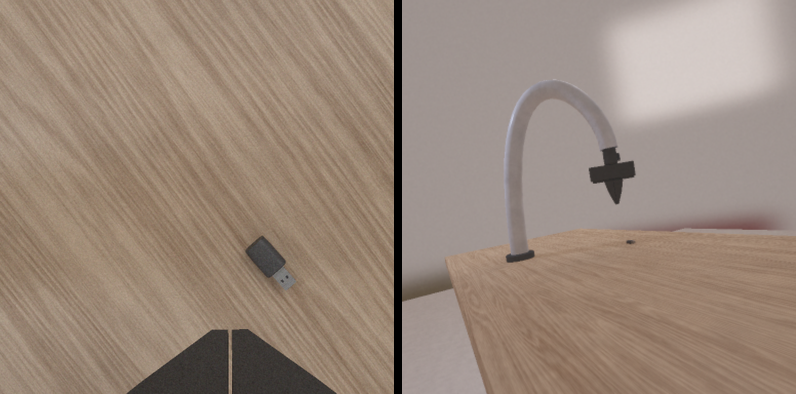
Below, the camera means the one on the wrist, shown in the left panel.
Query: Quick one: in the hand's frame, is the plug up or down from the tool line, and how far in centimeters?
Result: 0.2 centimeters up
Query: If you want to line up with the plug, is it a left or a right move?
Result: Right
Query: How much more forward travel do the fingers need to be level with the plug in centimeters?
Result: About 11.5 centimeters
